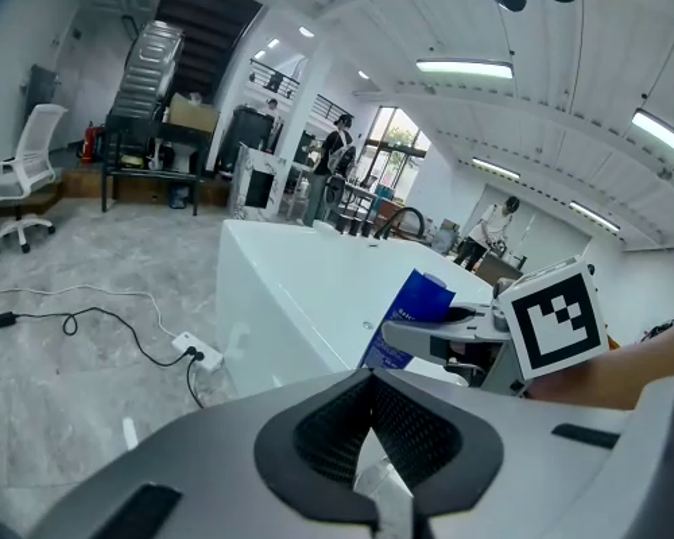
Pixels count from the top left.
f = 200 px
At what distance from the camera does the surface at (483, 321) appear in centimetres? Reply in plain English. Roughly 15.2 centimetres from the viewpoint.
Which of the power strip at pixel (200, 352) and the surface at (239, 233) is at the greater distance from the camera? Reply in plain English. The power strip at pixel (200, 352), by depth.
how much farther is the bottle at pixel (413, 309) compared to the surface at (558, 294)
I need it in centimetres. Reply in plain English. About 12.4 centimetres.
